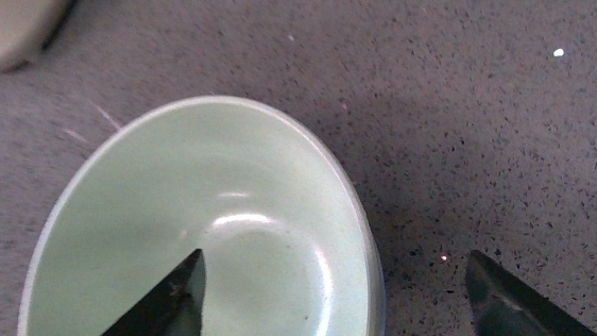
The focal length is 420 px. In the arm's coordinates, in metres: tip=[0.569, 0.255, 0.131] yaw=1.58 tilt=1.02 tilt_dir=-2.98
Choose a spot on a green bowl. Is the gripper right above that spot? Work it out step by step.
Green bowl: at (220, 175)
Spot straight below the gripper: (361, 316)
Offset right in the image ≈ -0.055 m
Offset up in the image ≈ 0.055 m
Image right, in the arm's axes = (cos(yaw), sin(yaw)) = (cos(1.58), sin(1.58)) = (-0.009, 1.000)
Image up, in the arm's axes = (-sin(yaw), cos(yaw)) = (-1.000, -0.009)
Move = offset right · image right + offset up · image up = -0.055 · (-0.009, 1.000) + 0.055 · (-1.000, -0.009) = (-0.055, -0.055) m
Target = tip + move = (0.569, 0.255) + (-0.055, -0.055) = (0.514, 0.200) m
Distance to move = √((-0.055)² + (-0.055)²) = 0.078 m
Lined up (within 0.02 m)? 0.078 ≥ 0.02, so no
